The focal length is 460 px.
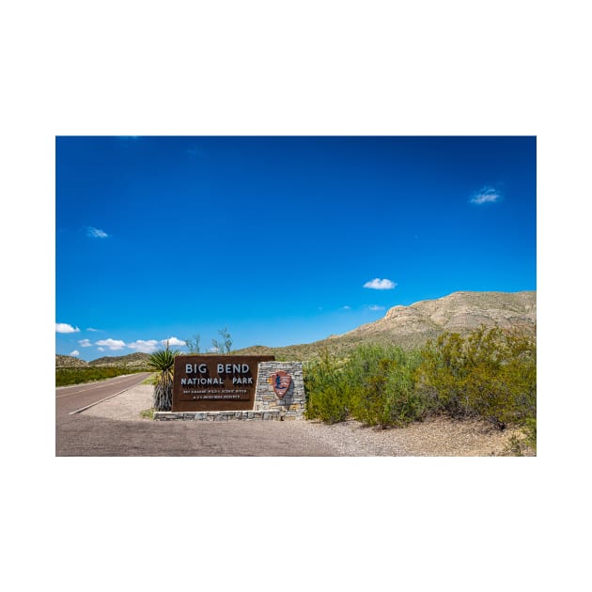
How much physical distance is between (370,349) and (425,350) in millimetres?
2991

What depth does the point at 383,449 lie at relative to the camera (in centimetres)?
855

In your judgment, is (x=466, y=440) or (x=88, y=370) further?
(x=88, y=370)

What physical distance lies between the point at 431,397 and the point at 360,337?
34.4 meters

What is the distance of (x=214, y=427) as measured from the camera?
1101cm

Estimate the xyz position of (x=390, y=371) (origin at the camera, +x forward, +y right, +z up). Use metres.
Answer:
(11.01, 2.24, -1.79)

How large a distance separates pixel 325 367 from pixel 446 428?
18.5 ft

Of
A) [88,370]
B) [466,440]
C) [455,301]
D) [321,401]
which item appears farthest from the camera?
[455,301]

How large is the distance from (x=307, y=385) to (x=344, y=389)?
1.66m

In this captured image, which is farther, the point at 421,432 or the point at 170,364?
the point at 170,364

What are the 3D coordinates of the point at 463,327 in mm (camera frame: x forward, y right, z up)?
(34750, 12565, -2358)

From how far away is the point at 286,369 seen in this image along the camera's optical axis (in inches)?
491

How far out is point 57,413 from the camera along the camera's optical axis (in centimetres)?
1273

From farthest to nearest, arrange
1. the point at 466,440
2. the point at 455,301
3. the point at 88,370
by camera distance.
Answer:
the point at 455,301, the point at 88,370, the point at 466,440

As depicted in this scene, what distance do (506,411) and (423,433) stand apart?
160 centimetres

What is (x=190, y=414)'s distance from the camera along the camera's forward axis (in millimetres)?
12031

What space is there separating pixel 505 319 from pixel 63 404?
33.0 metres

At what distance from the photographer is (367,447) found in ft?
28.7

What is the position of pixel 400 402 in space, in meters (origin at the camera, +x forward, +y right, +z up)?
(9.94, 2.24, -2.28)

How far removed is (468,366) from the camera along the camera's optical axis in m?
9.84

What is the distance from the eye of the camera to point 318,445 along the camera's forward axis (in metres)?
8.99

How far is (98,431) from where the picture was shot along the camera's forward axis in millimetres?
10039

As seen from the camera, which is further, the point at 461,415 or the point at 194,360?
the point at 194,360
